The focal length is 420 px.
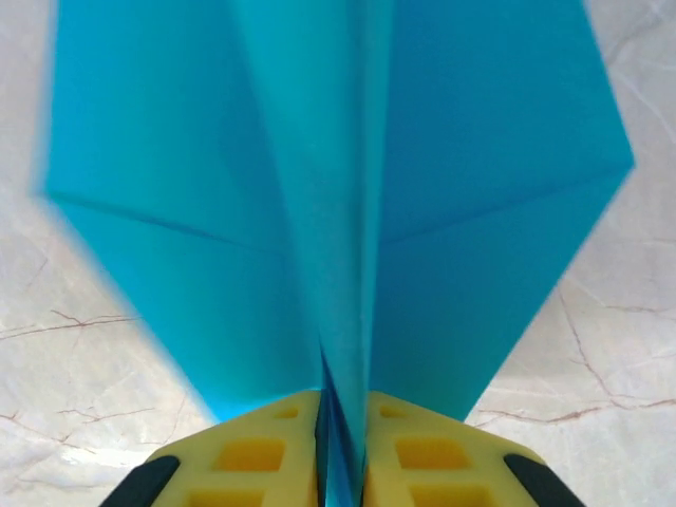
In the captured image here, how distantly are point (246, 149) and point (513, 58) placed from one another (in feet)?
0.18

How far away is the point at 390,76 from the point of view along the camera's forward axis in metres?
0.08

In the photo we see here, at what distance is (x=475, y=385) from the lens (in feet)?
0.34

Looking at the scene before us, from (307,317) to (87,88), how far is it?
68 millimetres

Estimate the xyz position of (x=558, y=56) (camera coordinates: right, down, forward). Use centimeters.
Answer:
(4.3, -3.8, 7.9)

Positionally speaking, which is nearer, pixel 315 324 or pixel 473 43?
pixel 473 43

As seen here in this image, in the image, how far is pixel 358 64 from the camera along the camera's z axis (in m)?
0.08

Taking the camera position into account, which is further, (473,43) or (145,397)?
(145,397)

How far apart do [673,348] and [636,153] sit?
4.9 cm

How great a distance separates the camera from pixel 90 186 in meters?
0.09

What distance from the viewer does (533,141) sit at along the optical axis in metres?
0.08

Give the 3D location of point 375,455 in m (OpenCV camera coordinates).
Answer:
(0.006, 0.031, 0.063)

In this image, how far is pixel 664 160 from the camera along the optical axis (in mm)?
84

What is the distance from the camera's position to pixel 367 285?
96mm

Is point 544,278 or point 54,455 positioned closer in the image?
point 544,278

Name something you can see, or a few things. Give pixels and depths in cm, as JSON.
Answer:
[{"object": "paper plane", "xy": [338, 190], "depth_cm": 8.9}]

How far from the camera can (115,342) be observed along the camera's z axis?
104mm

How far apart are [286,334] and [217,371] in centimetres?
2.1
